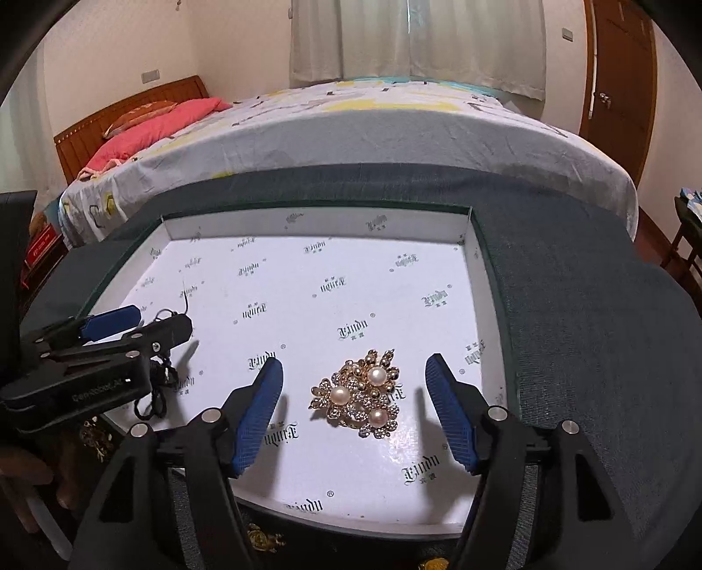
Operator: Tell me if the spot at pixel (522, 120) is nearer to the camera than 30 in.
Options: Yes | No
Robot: Yes
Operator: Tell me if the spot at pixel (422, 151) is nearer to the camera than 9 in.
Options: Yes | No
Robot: No
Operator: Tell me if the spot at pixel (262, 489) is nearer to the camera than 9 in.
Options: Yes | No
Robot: Yes
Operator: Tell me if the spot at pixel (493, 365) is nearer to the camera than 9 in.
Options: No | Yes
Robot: Yes
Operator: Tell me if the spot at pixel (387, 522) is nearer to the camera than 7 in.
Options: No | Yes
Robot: Yes
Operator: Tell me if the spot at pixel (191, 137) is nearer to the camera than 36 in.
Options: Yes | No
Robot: Yes
